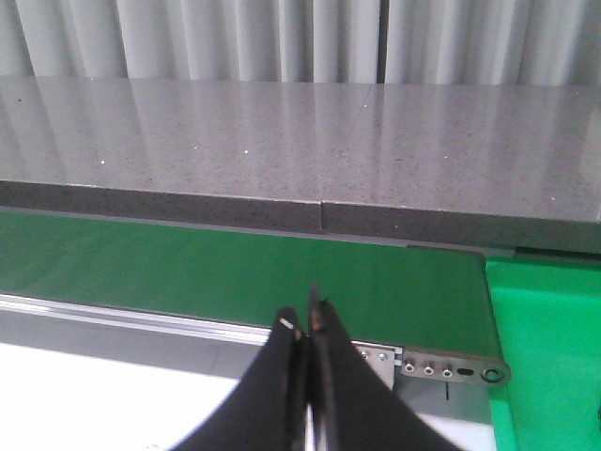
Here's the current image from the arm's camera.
(1) how far is the spot at pixel (386,426) from the spot at pixel (47,280) in real life
(Unit: cm) A rough figure will do.
Solution: 49 centimeters.
(2) what is distance of the spot at pixel (44,233) to the camera
(Unit: cm) A rough figure will do.
Solution: 56 centimeters.
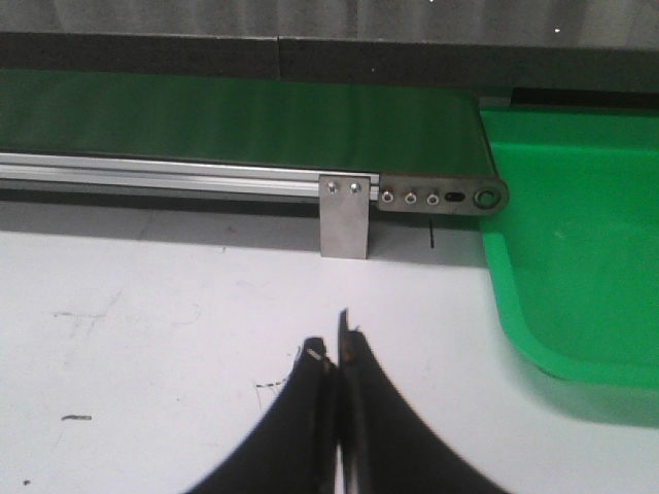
(3) how far is the spot at pixel (489,468) from the spot at pixel (115,388) in real life
(Unit: cm) A rough figure will do.
Solution: 20 centimeters.
(4) what is distance of the spot at pixel (489,468) to the camera
(Unit: cm) A rough figure will do.
Solution: 24 centimeters.
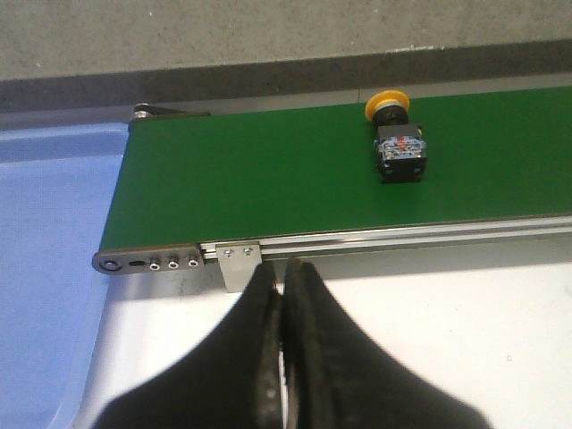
(5) how far is the spot at pixel (157,161) from the spot at pixel (216,239) in real life
(Unit: cm) A rough figure will do.
Solution: 11 centimeters.
(6) what is distance of the spot at pixel (401,135) to the camera
(Unit: cm) A rough figure will do.
Solution: 35 centimeters.
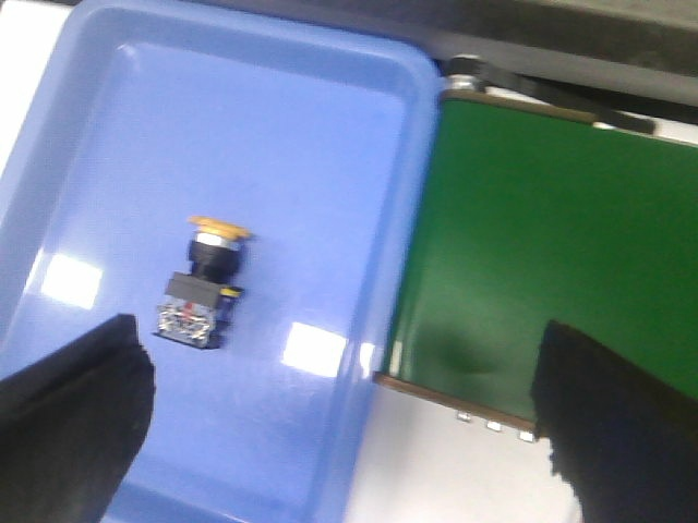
(7) how far is the spot at pixel (88,230) from the spot at pixel (232,277) in real life
(Unit: cm) A rough figure will do.
Solution: 11 centimeters.
(8) what is distance of the spot at pixel (609,50) to the camera
(Unit: cm) A rough figure will do.
Solution: 28 centimeters.
